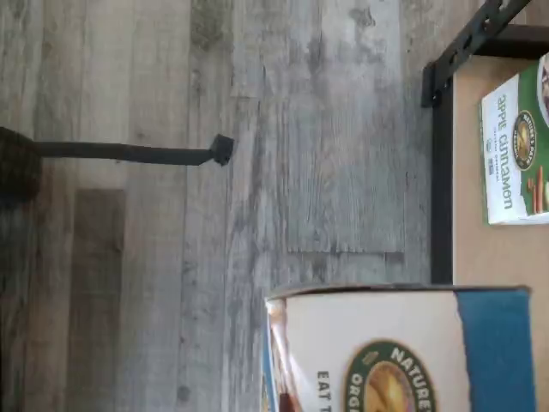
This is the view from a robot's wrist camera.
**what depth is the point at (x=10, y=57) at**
roughly 0.600 m

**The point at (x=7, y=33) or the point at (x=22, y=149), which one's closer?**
the point at (x=22, y=149)

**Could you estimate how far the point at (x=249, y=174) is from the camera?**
roughly 0.589 m

